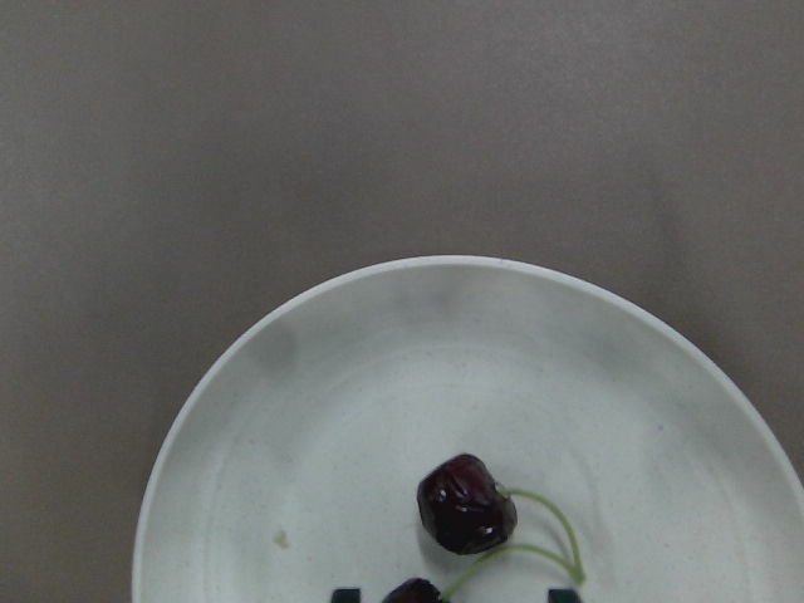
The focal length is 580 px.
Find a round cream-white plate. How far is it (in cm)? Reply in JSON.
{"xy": [315, 378], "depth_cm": 19.9}
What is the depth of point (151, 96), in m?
0.24
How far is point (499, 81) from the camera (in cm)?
20.8
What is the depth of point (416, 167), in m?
0.21
